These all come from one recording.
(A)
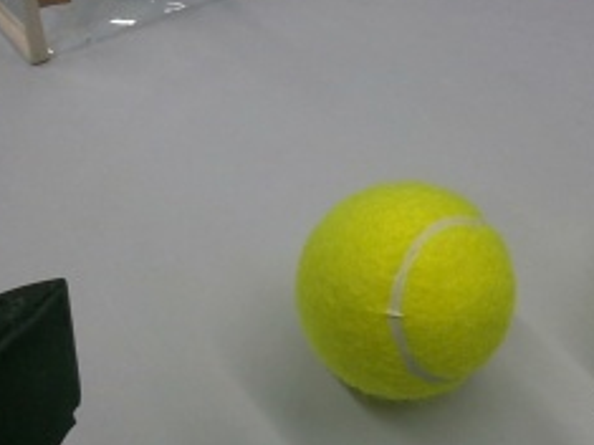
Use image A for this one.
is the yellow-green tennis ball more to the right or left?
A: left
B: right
B: right
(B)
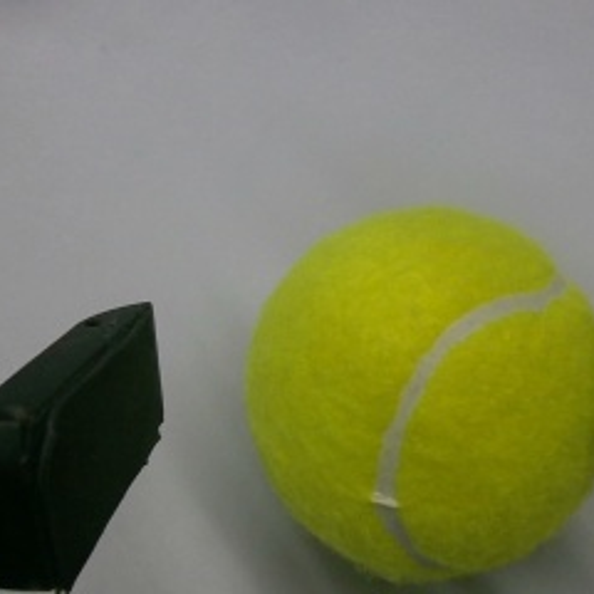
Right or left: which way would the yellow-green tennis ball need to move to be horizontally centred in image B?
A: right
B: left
B: left
